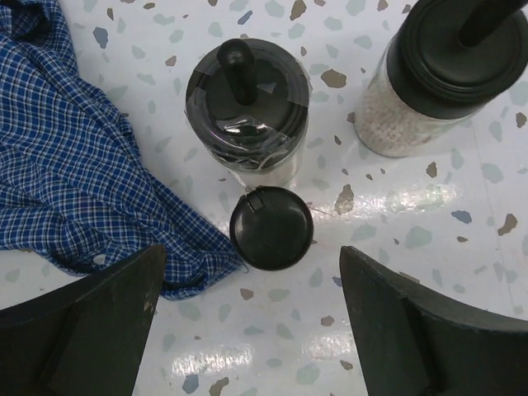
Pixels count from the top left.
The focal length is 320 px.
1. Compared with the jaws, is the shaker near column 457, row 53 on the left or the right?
Right
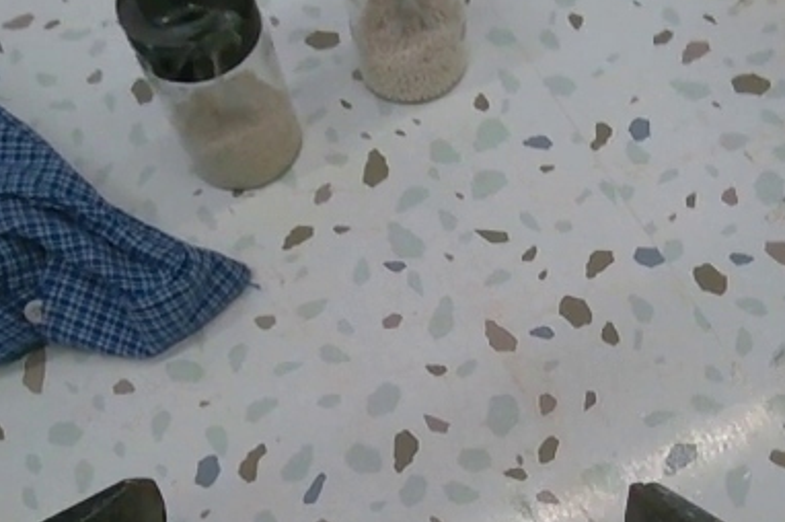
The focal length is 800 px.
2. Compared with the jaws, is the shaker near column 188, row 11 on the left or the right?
Left
